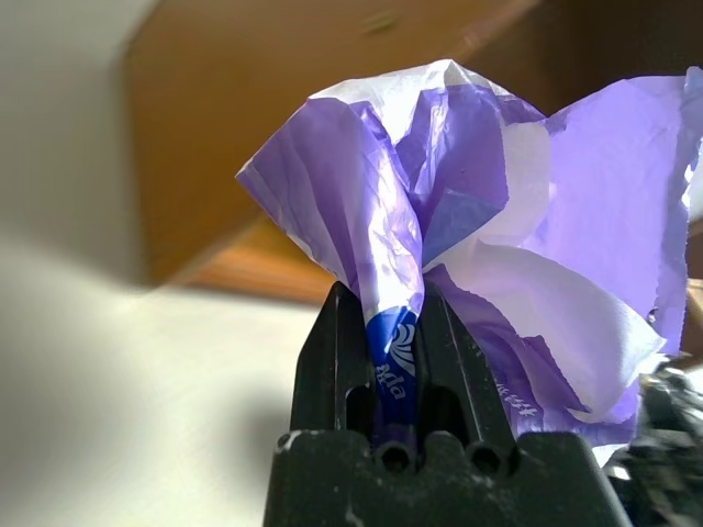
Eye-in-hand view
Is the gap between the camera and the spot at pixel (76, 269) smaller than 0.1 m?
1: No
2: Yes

1

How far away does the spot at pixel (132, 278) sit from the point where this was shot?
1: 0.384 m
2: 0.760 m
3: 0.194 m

3

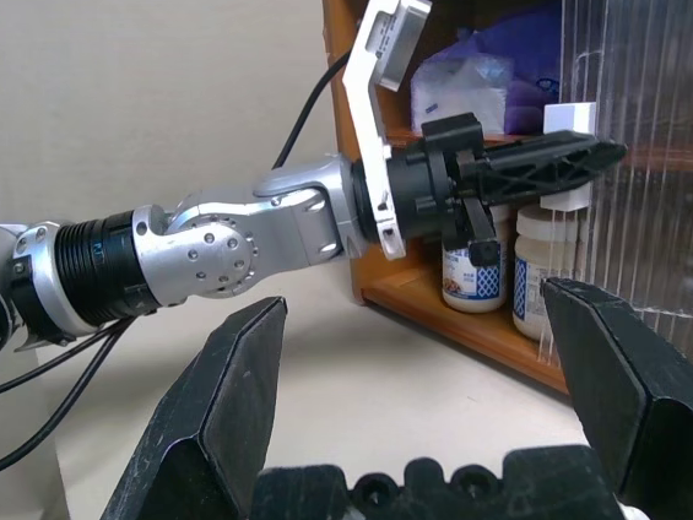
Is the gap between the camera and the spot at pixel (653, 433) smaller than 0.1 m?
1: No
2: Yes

2

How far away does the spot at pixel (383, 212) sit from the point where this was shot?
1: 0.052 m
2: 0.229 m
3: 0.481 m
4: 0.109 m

2

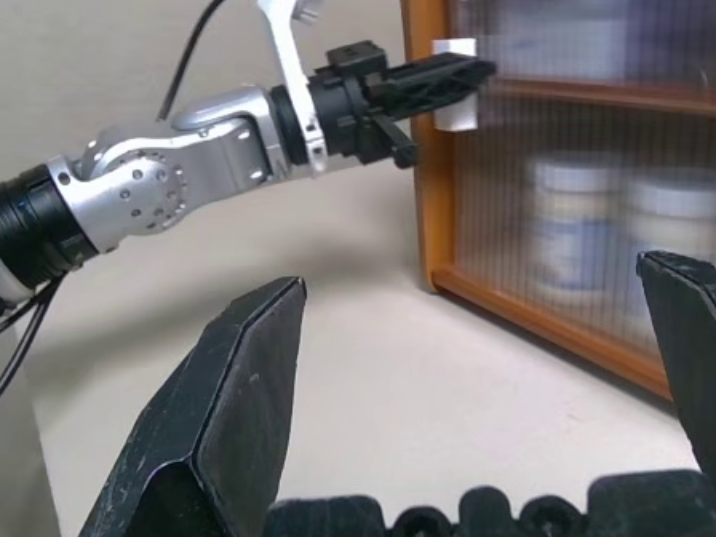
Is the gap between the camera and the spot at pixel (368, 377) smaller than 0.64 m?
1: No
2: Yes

2

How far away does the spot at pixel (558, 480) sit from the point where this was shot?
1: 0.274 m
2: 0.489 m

1

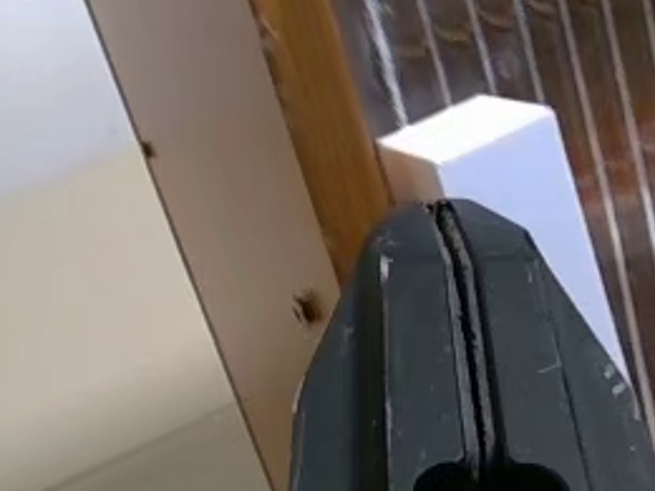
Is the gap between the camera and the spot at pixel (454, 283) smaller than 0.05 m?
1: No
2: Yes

1

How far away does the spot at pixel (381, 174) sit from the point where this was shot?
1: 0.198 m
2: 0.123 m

2

